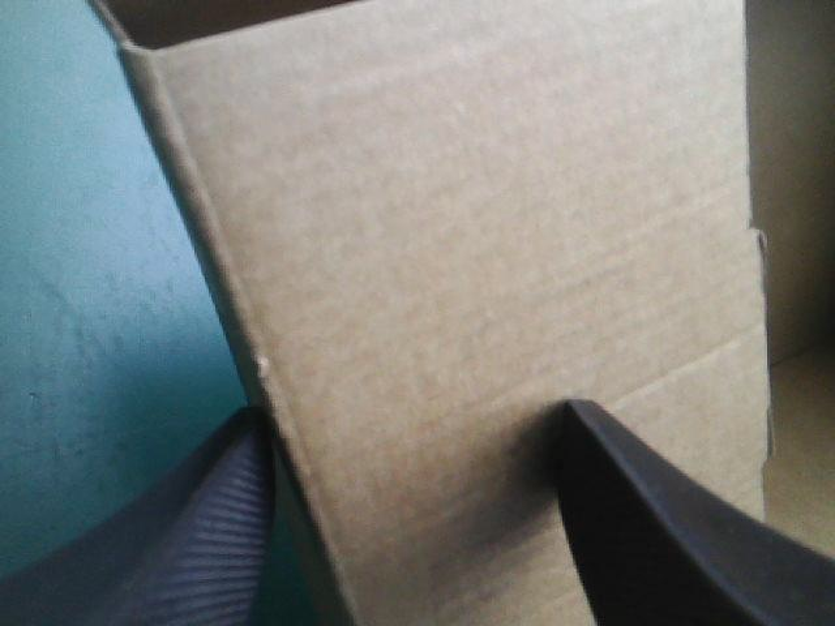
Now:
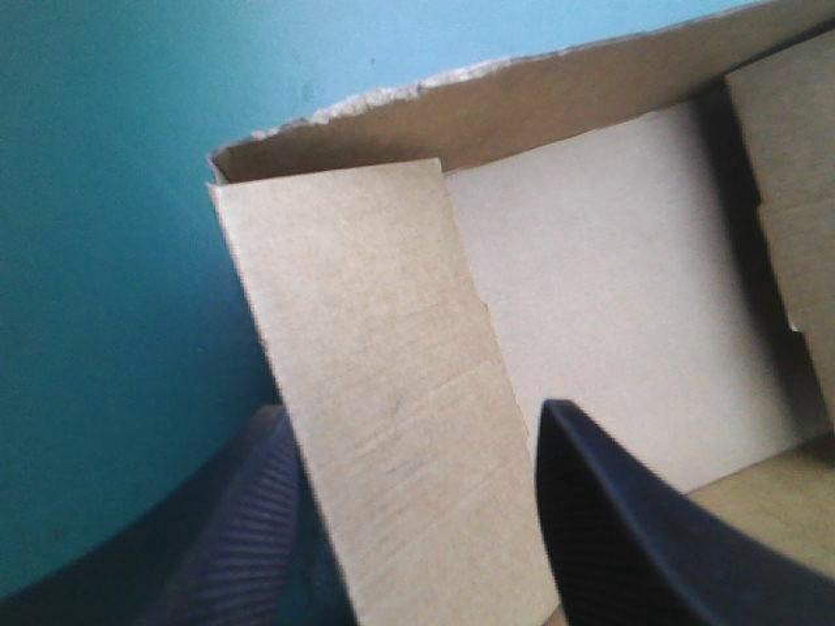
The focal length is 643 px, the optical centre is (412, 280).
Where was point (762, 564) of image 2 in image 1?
on the gripper
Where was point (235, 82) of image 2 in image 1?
[79, 160]
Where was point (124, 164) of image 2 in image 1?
out of view
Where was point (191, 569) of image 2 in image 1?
on the gripper
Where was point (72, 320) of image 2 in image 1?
out of view
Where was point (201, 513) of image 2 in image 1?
on the gripper
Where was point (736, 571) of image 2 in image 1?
on the gripper
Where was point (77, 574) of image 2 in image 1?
on the gripper
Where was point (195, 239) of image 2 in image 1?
[29, 291]
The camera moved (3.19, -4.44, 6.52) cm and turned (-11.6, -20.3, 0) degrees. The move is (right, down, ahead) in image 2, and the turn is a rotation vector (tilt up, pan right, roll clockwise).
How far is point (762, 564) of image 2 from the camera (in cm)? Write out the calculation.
Match in image 1: it moves with the camera, so can't triangulate
Depth ≈ 6.8 cm
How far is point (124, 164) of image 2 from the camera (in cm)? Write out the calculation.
Match in image 1: out of view, so can't triangulate
Depth ≈ 28.3 cm
